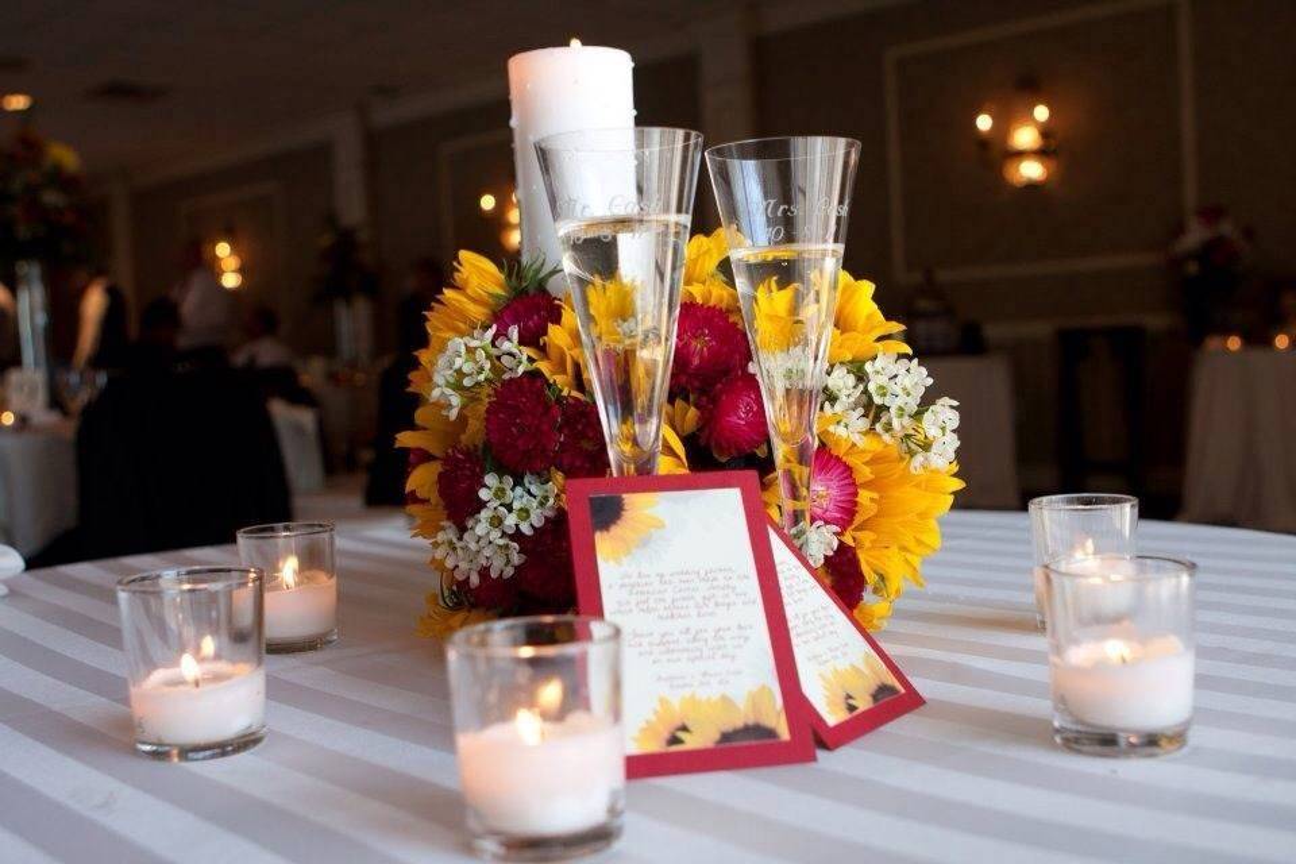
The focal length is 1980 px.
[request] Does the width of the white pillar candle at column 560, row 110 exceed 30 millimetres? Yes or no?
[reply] yes
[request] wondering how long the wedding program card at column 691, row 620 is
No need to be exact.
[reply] 126 millimetres
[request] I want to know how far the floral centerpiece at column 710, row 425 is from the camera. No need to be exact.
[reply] 927 millimetres
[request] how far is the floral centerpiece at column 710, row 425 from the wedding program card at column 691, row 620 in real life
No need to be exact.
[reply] 137 millimetres
